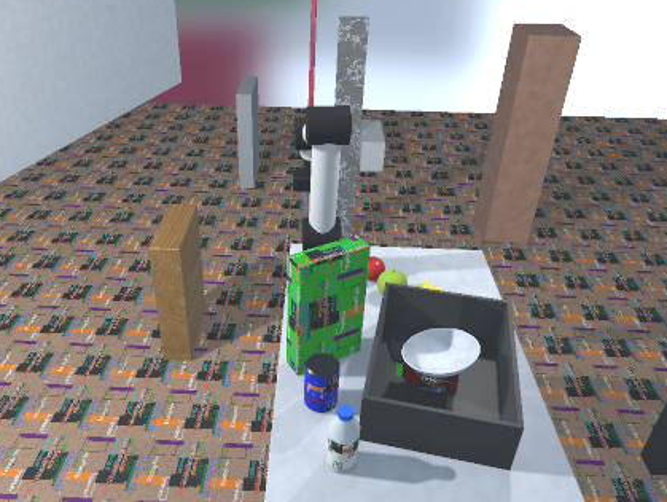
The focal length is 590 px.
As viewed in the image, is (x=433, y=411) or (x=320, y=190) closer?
(x=433, y=411)

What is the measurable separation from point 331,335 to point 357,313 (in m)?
0.078

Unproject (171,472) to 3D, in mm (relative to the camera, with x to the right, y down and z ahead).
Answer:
(-607, 829, 2168)

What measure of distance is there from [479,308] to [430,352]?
0.201 m

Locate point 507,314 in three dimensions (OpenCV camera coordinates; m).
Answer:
(0.405, 0.150, 1.411)

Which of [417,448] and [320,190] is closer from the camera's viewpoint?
[417,448]

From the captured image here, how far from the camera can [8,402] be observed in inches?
94.54

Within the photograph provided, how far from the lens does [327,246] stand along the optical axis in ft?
4.153

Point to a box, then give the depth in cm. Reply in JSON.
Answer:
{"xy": [327, 300], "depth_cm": 128.2}

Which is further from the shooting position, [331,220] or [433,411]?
[331,220]

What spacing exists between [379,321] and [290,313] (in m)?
0.207

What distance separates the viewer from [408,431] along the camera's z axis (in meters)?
1.165

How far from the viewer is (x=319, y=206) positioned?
153.3 centimetres

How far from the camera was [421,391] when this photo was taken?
4.363 ft

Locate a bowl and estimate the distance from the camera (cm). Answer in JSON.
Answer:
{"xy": [441, 351], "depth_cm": 133.6}

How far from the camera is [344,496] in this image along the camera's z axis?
109.3 cm

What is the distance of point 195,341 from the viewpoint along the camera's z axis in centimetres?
274.3

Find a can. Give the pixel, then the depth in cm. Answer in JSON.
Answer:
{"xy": [322, 383], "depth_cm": 121.0}

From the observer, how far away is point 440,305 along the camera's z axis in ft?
4.827

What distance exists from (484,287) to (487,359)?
0.307 m

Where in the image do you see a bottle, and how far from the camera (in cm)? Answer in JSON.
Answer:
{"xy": [343, 442], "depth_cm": 108.4}
